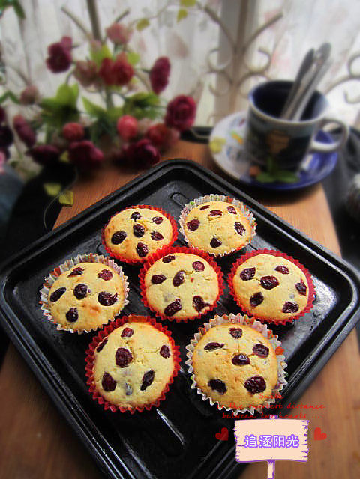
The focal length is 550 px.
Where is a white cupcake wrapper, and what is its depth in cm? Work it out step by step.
Pixel: (256, 328)
Endpoints: (205, 323), (275, 400)
Size in the image = sqrt((275 - 205)^2 + (400 - 323)^2) = 104 px
Actual size ≈ 7.7 cm
Depth = focal length * actual size / size in the image = 550 * 7.7 / 104 = 40.7 cm
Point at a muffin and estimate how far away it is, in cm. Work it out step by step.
Pixel: (132, 364)
Endpoints: (108, 403), (157, 324)
Size in the image = sqrt((157 - 108)^2 + (403 - 324)^2) = 93 px
Actual size ≈ 6.5 cm
Depth = focal length * actual size / size in the image = 550 * 6.5 / 93 = 38.4 cm
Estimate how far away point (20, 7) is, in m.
0.432
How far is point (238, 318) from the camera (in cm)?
41.3
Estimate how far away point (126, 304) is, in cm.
42.5
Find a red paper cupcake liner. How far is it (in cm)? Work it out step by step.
Pixel: (106, 334)
Endpoints: (99, 403), (155, 320)
Size in the image = sqrt((155 - 99)^2 + (403 - 320)^2) = 100 px
Actual size ≈ 7.3 cm
Depth = focal length * actual size / size in the image = 550 * 7.3 / 100 = 40.1 cm
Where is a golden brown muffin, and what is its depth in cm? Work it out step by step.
Pixel: (235, 366)
Endpoints: (204, 335), (268, 397)
Size in the image = sqrt((268 - 204)^2 + (397 - 335)^2) = 89 px
Actual size ≈ 6.3 cm
Depth = focal length * actual size / size in the image = 550 * 6.3 / 89 = 38.9 cm
